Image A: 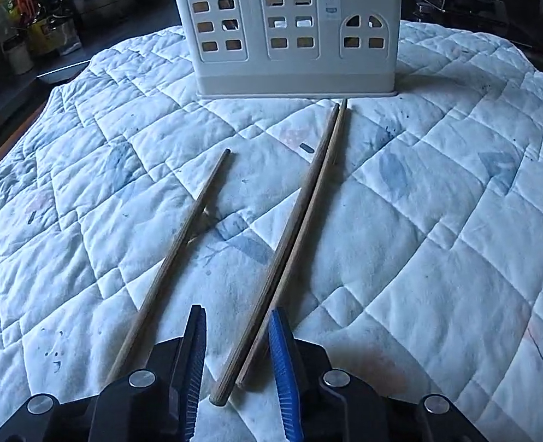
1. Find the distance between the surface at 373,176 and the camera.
21.3 cm.
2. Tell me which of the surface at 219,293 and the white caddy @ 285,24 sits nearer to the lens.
The surface at 219,293.
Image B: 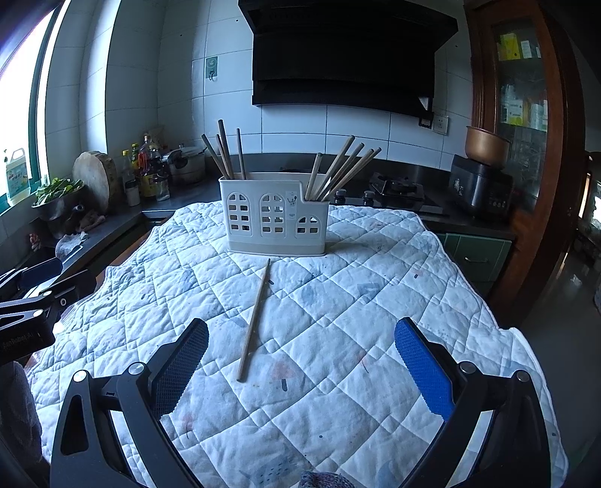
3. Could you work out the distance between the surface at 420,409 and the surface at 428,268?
28.8 cm.
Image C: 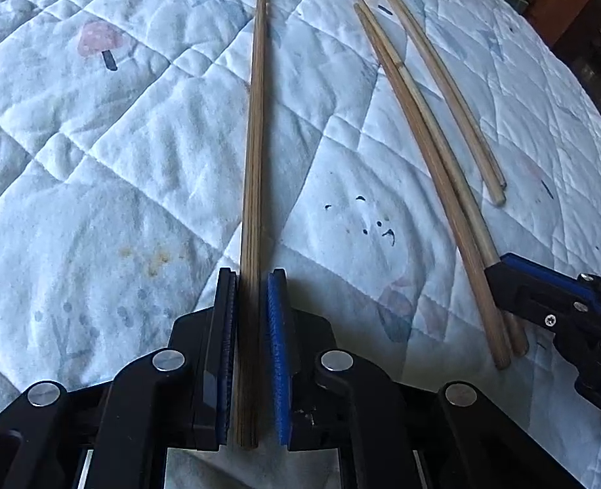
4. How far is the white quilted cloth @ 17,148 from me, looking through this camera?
11.6 cm.
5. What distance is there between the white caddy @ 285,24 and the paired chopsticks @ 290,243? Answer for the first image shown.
18.4 cm.
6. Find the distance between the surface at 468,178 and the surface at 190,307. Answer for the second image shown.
103.2 cm.
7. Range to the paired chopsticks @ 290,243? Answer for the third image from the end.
17.8 cm.
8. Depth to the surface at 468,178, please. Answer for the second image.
72.4 cm.
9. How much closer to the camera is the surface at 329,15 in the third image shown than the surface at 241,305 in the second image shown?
8.6 cm.
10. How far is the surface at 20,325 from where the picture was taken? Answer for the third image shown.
9.5 cm.
